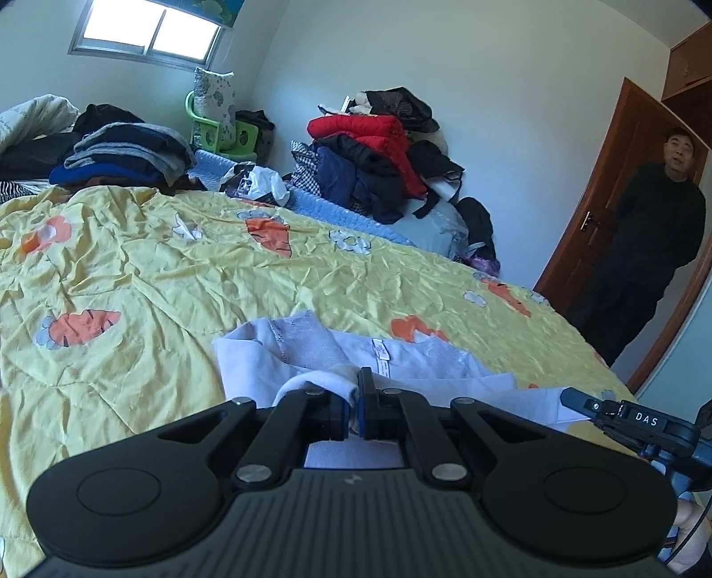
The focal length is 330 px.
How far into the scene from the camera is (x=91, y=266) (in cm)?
30.7

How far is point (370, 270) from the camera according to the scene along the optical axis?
0.601 m

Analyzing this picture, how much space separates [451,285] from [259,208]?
44.2 centimetres

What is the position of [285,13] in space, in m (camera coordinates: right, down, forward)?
(-0.563, -2.381, 2.000)

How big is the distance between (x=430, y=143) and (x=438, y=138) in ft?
0.671

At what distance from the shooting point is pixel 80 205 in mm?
353

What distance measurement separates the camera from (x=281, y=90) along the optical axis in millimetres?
2218

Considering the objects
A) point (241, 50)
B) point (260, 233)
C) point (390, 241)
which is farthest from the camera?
point (241, 50)

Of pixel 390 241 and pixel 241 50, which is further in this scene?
pixel 241 50

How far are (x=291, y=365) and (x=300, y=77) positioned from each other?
255.0 cm

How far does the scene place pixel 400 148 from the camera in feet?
4.915

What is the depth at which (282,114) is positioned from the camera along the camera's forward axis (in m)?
2.275

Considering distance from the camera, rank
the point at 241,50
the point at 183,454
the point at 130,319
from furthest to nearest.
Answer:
the point at 241,50 > the point at 130,319 > the point at 183,454

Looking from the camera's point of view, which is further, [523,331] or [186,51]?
[186,51]

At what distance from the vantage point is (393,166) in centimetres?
150.8

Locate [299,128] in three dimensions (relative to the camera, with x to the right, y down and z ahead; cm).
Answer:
(-39.7, -125.7, 226.1)

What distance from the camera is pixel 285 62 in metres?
2.137

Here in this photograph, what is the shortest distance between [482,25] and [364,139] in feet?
4.496

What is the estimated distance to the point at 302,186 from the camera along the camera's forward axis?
63.28 inches

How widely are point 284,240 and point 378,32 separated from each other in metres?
2.217

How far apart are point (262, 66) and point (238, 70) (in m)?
0.265

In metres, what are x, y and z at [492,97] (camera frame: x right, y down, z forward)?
(0.911, -1.282, 1.733)

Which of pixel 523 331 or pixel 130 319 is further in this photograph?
pixel 523 331
